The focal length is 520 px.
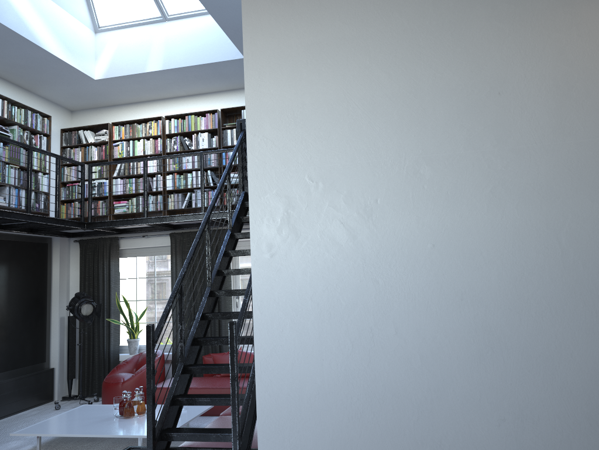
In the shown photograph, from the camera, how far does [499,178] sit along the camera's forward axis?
2552mm

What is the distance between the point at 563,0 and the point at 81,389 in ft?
23.8

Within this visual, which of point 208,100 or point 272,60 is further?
point 208,100

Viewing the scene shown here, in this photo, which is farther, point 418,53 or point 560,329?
point 418,53

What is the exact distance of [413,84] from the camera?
8.88 feet

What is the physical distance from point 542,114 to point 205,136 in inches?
229

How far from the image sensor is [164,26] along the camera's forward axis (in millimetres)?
7203

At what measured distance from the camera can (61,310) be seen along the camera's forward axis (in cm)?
795

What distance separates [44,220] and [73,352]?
2475 millimetres

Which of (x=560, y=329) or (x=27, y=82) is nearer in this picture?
(x=560, y=329)

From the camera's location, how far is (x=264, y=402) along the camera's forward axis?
266 centimetres

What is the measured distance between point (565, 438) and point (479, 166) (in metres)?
1.30

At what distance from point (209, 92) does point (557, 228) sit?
21.1 ft

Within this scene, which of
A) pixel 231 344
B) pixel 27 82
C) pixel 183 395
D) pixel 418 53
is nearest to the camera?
pixel 418 53

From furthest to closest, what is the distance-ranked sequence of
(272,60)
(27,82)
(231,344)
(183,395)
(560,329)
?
(27,82)
(183,395)
(231,344)
(272,60)
(560,329)

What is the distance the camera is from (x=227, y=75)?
742 centimetres

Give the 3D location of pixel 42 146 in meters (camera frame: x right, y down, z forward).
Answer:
(-3.69, -0.83, 7.43)

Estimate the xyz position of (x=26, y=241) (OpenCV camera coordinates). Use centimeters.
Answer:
(-394, 53, 749)

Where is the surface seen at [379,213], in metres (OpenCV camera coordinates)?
(0.41, 0.05, 2.66)

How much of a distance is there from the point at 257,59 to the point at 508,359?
2.02 m

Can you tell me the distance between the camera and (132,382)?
6.74m

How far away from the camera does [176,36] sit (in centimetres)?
714

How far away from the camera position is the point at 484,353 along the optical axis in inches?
97.0
